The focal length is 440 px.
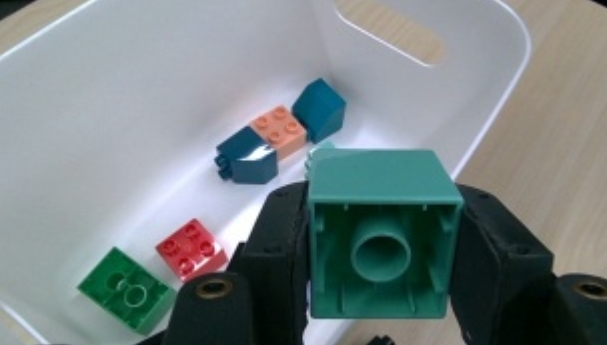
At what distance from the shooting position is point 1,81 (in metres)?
0.20

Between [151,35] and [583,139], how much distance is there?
0.35m

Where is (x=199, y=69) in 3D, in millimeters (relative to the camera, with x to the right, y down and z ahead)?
(-67, -67, 297)

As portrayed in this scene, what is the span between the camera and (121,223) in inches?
11.97

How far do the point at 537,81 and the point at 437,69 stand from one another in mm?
181

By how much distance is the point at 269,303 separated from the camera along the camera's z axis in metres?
0.07

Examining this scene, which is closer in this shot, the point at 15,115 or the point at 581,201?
the point at 15,115

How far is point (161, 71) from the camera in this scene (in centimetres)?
27.4

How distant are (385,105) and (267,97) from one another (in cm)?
9.5

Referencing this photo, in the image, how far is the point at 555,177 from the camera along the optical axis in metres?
0.34

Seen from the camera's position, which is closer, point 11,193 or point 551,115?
point 11,193

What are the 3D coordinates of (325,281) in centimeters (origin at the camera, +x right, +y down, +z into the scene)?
(0.5, 2.4, 9.3)

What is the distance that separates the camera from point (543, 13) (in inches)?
17.46

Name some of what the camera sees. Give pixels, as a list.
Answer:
- small teal plastic building block (379, 235)

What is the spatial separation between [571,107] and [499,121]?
0.07 metres

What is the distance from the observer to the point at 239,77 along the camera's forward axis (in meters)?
0.33

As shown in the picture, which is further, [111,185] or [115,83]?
[111,185]

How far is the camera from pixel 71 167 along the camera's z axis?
0.25 metres
